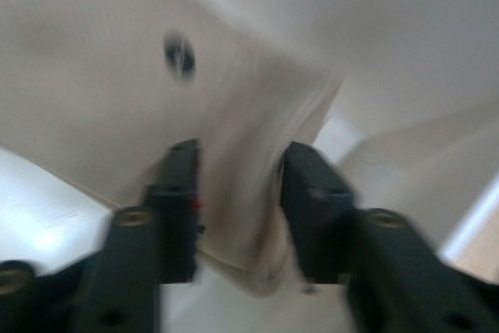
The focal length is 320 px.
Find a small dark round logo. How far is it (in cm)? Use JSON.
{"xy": [178, 51], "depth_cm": 13.5}
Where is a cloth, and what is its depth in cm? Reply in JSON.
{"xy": [33, 64], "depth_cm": 12.6}
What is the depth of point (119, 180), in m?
0.14
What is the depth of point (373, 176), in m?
0.16
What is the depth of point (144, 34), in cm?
13.1
